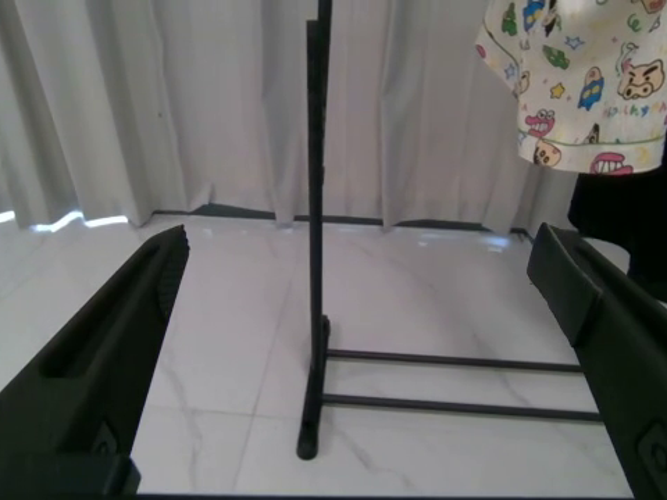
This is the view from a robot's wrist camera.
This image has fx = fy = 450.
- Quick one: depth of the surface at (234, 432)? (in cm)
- 90.4 cm.
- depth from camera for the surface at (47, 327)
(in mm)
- 1134 mm.
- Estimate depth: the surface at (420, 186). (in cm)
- 162.8 cm.
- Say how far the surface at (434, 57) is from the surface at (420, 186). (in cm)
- 43.1 cm.
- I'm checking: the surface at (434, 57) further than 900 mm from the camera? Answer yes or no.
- Yes.
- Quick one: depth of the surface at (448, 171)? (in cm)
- 158.6 cm.
